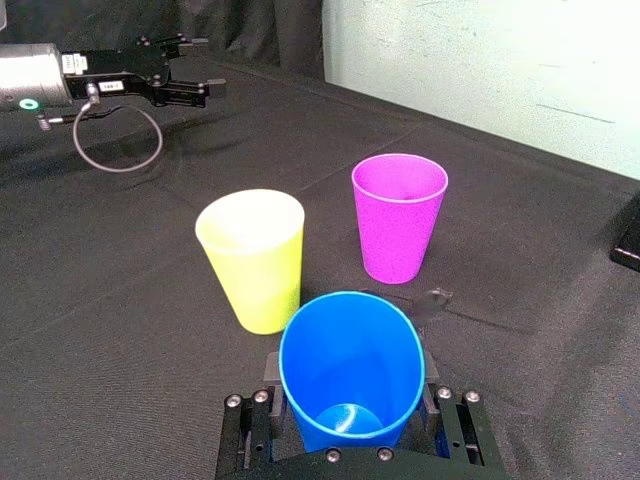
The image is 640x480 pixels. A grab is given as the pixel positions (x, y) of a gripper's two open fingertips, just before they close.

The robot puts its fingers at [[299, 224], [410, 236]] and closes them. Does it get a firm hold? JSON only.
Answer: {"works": false, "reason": "finger_hits_object"}

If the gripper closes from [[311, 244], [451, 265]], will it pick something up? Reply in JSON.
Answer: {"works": false, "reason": "slips"}

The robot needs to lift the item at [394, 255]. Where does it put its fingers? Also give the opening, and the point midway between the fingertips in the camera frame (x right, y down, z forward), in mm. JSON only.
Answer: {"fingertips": [[337, 206], [456, 215]], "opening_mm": 85, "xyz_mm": [52, -25, 283]}

